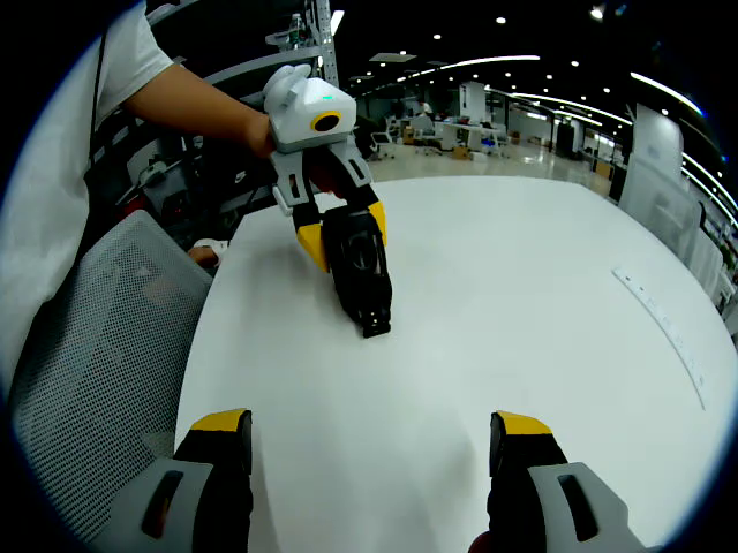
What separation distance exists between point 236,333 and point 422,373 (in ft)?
0.61

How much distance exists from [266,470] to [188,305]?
0.25m

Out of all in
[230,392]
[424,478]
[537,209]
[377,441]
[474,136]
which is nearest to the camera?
[424,478]

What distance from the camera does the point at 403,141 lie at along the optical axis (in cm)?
425.5

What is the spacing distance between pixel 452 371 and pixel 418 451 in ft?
0.22

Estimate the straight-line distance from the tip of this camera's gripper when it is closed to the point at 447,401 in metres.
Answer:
0.06

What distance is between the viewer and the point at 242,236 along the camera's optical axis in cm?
41.5

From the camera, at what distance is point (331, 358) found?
19.4cm

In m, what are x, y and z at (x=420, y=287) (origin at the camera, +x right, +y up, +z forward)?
(0.050, 0.004, 0.251)

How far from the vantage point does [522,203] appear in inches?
16.14

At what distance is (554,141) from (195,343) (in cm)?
632.1

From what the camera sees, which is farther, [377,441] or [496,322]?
[496,322]

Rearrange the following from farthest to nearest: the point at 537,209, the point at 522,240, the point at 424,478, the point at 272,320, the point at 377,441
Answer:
the point at 537,209
the point at 522,240
the point at 272,320
the point at 377,441
the point at 424,478

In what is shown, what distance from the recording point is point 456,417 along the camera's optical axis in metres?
0.14

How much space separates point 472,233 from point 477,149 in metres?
4.54

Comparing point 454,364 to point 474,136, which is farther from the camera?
point 474,136

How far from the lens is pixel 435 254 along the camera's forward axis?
296mm

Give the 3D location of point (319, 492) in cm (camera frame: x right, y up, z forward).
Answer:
(-3.2, -12.4, 11.0)

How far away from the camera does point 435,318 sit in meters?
0.21

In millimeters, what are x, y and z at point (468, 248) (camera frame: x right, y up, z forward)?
(127, 56, 300)

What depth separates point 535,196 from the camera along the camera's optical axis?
0.44 m

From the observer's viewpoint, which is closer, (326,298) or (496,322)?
(496,322)

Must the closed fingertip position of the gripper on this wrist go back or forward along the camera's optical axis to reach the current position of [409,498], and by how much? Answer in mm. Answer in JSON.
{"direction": "back", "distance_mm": 22}

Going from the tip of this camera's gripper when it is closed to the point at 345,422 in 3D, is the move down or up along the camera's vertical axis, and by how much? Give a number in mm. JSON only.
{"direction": "down", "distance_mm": 27}

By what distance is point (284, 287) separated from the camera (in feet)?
0.91

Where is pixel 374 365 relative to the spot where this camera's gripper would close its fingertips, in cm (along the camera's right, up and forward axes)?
(-0.2, 0.4, 5.8)

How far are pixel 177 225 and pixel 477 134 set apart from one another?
183.97 inches
